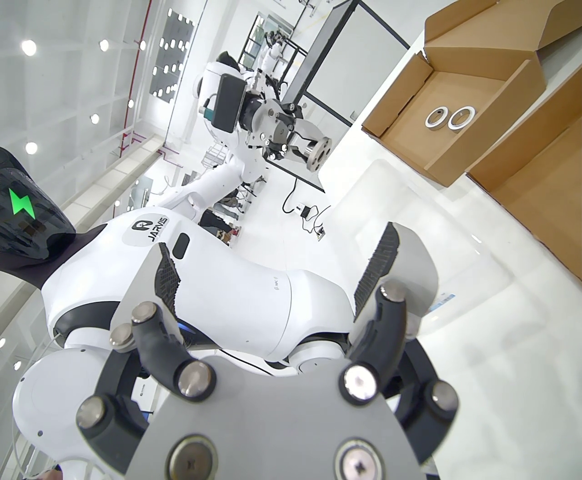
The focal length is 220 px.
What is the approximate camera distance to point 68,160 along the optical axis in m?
4.455

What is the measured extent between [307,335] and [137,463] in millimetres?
485

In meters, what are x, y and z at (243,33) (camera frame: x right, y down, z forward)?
(-0.851, -4.991, 5.294)

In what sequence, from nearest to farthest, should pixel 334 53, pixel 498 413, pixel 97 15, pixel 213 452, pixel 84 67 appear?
pixel 213 452, pixel 498 413, pixel 334 53, pixel 97 15, pixel 84 67

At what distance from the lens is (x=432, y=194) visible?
409 mm

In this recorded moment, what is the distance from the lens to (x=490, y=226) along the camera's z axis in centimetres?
30.1

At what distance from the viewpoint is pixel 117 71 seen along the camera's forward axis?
15.062 feet

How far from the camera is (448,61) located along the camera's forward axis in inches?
17.54

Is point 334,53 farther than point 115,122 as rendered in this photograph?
No

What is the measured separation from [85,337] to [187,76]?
23.422 feet

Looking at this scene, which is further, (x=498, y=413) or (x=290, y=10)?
(x=290, y=10)

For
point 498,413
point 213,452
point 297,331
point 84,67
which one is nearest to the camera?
point 213,452

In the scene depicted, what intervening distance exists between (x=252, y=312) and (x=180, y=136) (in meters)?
7.201

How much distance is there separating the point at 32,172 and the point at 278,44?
483.9cm

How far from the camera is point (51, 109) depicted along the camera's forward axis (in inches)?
139.14

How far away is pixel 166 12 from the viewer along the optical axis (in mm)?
4680

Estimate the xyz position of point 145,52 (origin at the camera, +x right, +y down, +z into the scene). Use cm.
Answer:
(-314.7, -428.8, 498.0)

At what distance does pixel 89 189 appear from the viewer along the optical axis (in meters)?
4.908

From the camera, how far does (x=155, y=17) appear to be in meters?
4.577

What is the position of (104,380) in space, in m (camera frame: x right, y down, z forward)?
(-0.052, 0.045, 0.064)

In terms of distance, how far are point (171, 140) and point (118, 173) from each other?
1.824 meters

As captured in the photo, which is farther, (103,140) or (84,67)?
(103,140)

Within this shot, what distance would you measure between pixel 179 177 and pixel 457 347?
22.581 ft
